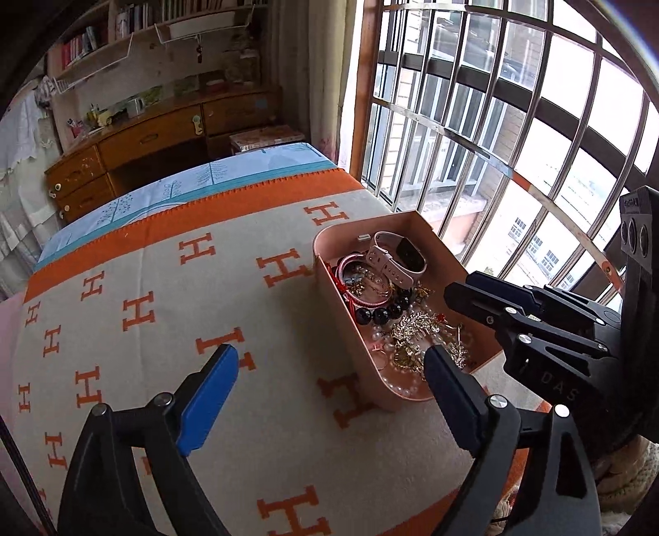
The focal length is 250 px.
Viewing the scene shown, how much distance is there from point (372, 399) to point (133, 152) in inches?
47.20

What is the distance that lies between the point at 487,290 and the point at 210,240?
0.299m

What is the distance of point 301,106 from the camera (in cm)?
83.3

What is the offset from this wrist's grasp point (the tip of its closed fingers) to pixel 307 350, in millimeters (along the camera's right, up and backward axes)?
(-18, -26, -81)

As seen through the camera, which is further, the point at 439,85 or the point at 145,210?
the point at 439,85

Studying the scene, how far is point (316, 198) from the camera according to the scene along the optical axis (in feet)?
1.169

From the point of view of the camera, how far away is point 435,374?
9.5cm

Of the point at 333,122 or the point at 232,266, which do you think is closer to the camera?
the point at 232,266

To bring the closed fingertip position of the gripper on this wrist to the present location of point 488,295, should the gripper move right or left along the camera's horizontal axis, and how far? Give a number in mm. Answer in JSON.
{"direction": "right", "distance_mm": 95}

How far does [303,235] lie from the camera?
30.3 centimetres

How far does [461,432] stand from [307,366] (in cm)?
15.2

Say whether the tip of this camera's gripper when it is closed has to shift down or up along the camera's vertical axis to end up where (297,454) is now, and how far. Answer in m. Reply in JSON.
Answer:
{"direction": "down", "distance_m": 0.095}

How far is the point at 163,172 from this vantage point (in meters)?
0.936

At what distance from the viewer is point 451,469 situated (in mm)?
144

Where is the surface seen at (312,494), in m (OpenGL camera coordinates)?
(-0.011, -0.156, -0.135)

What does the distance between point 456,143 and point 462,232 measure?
0.263m

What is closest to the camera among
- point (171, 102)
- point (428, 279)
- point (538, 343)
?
point (538, 343)

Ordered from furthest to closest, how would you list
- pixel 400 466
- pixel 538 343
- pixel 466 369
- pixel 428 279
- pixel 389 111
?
pixel 389 111
pixel 428 279
pixel 466 369
pixel 400 466
pixel 538 343

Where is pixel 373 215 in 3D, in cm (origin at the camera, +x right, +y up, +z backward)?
(6.3, 8.8, -33.6)

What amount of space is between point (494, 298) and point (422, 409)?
0.112 m

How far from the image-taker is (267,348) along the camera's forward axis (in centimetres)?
21.0

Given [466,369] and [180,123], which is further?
[180,123]

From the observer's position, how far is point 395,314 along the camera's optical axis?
0.715 feet

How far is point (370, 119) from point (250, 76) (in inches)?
25.86

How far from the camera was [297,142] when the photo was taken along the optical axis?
2.658ft

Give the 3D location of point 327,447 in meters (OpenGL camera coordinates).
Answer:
(-0.001, -0.125, -0.160)

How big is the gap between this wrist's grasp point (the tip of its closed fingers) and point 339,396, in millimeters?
82
